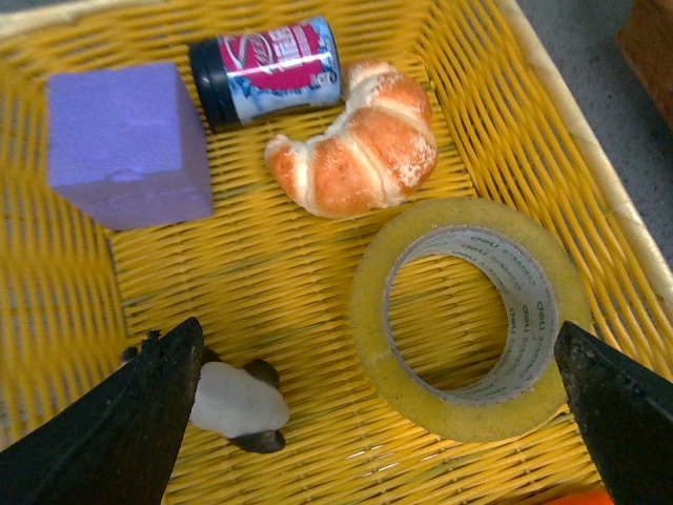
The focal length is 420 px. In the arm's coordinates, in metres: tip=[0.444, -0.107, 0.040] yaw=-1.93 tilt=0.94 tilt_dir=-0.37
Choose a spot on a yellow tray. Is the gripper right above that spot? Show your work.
Yellow tray: pixel (263, 270)
Where the gripper would land: (347, 392)
Gap right in the image ~ -0.049 m
Gap up in the image ~ 0.064 m
Image right, in the arm's axes = (cos(yaw), sin(yaw)) = (cos(-1.93), sin(-1.93)) = (-0.352, -0.936)
Image up, in the arm's axes = (-sin(yaw), cos(yaw)) = (0.936, -0.352)
Move = gap right * image right + gap up * image up = -0.049 * (-0.352, -0.936) + 0.064 * (0.936, -0.352) = (0.077, 0.023) m
Target = tip + move = (0.444, -0.107) + (0.077, 0.023) = (0.521, -0.084) m
Length of the move = sqrt(0.077**2 + 0.023**2) = 0.080 m
Lined up (within 0.02 m)? 0.080 >= 0.02, so no
